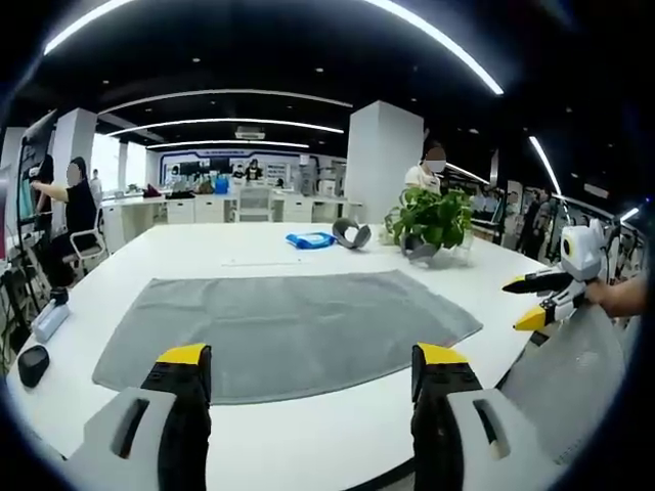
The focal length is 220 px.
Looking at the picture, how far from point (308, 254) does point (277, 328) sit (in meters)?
0.410

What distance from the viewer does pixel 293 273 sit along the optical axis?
568 mm

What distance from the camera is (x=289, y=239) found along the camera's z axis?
83.0 centimetres

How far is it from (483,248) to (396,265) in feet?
3.065

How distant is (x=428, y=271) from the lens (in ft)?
2.157

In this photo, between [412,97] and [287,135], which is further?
[287,135]

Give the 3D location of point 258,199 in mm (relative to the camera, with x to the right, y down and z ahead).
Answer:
(-800, -638, 2700)

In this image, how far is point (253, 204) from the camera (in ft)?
8.819

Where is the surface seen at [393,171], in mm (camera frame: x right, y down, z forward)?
(1200, -1264, 3228)

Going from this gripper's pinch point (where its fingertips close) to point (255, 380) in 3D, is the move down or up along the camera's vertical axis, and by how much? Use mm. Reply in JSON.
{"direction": "down", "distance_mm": 116}

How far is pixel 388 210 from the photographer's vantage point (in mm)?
3298

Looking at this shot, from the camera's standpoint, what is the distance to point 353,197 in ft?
12.420

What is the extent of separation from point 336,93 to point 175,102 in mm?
3302

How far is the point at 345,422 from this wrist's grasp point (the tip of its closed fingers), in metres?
0.157

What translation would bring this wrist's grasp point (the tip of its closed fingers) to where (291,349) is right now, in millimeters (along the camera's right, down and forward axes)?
(-40, 99, 172)

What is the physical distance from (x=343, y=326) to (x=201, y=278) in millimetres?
355

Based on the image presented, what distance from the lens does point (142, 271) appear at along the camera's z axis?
0.448 metres

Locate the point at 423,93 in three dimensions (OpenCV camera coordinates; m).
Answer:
(1.615, -2.425, 2.442)

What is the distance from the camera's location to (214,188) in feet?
10.703

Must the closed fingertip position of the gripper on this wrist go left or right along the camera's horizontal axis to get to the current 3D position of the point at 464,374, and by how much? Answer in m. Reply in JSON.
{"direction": "right", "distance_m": 0.069}

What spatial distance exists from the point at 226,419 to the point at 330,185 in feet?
12.871

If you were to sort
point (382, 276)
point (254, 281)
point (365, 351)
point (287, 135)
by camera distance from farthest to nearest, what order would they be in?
point (287, 135), point (382, 276), point (254, 281), point (365, 351)

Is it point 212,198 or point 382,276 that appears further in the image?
point 212,198

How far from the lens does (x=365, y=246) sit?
897 mm

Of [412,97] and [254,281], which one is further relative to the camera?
[412,97]

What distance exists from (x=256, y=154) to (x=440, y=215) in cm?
588.8

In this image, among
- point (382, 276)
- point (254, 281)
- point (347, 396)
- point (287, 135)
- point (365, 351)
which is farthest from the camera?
point (287, 135)
